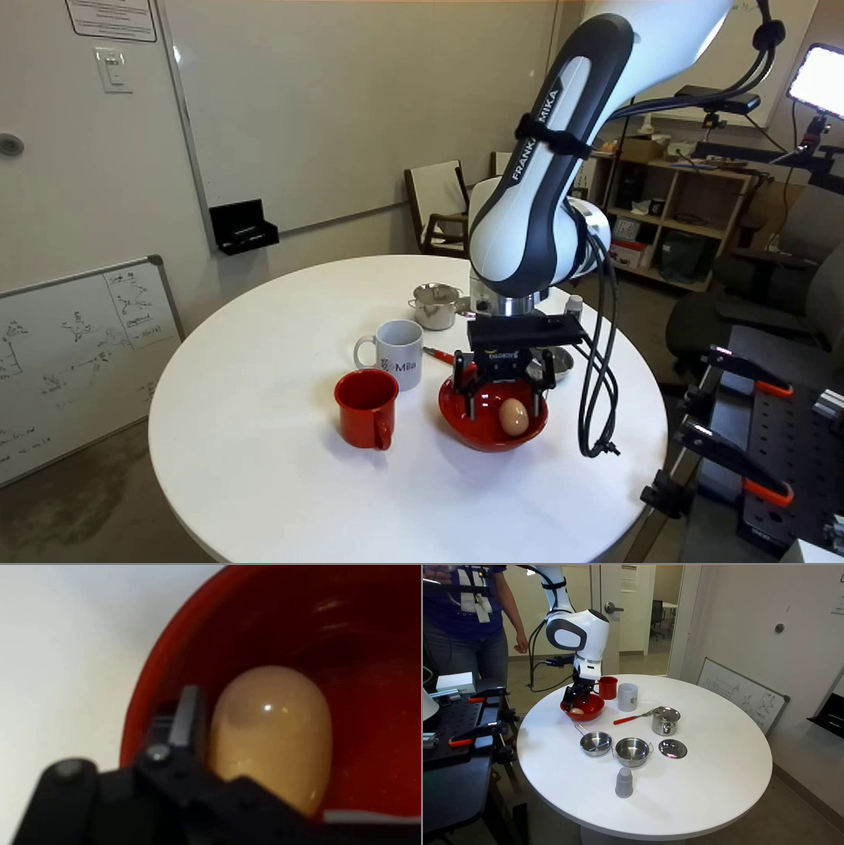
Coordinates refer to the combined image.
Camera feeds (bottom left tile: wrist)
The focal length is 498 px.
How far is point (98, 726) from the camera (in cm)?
22.1
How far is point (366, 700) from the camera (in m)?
0.206
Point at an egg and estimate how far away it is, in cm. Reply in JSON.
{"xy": [275, 723], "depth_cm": 18.1}
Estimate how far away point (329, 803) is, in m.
0.213
